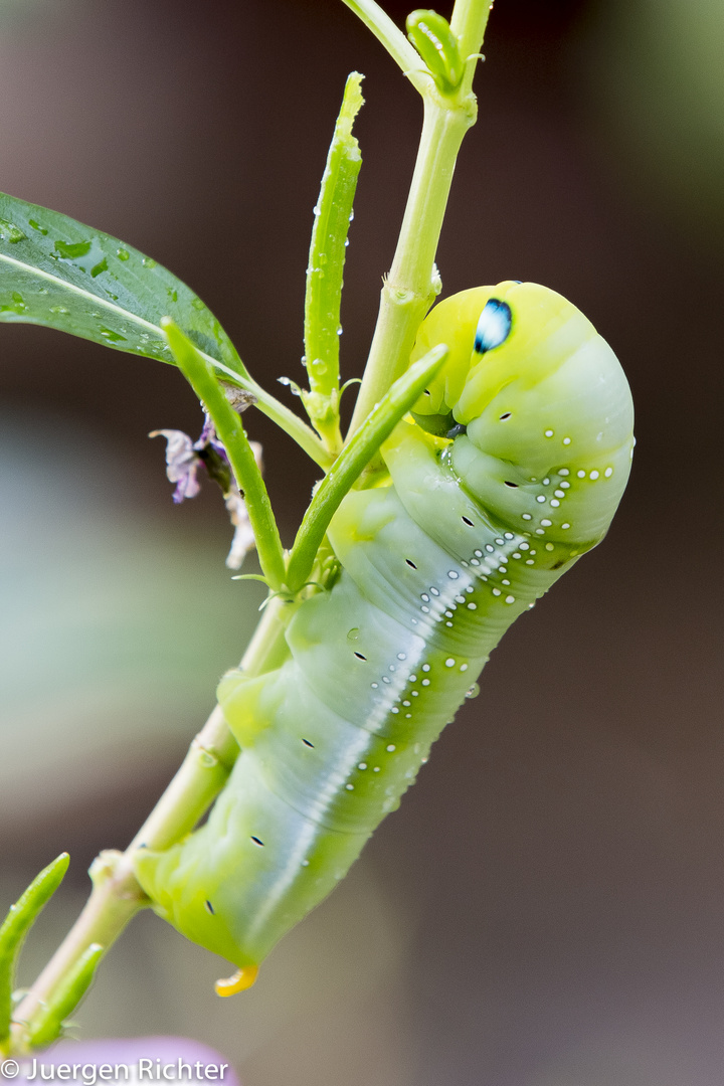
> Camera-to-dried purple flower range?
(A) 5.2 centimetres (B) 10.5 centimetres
(B)
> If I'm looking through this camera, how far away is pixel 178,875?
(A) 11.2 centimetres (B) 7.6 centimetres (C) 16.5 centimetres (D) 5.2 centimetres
(A)
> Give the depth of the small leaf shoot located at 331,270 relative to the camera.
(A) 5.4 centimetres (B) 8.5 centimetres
(B)
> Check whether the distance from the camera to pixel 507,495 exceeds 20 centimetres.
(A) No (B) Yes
(A)
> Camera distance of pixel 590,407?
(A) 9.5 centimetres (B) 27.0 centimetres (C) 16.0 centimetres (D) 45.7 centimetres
(A)
